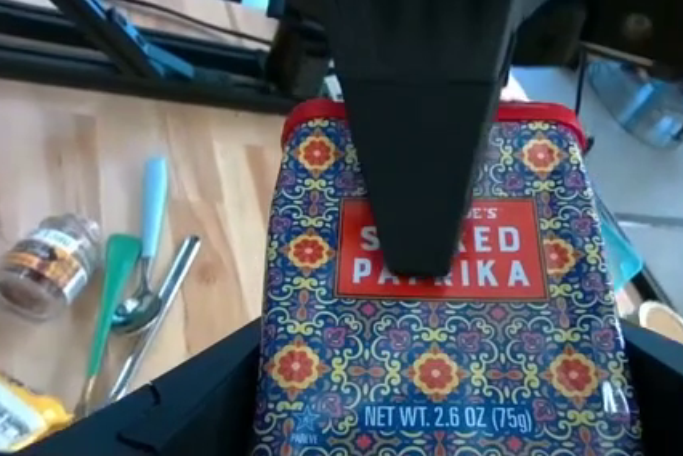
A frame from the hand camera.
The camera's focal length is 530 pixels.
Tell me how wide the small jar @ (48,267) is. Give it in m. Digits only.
0.041
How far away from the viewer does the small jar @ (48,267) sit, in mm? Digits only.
282
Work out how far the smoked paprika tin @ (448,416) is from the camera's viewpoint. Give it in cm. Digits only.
7.9
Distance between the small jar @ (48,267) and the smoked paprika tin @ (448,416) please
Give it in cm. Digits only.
28.3
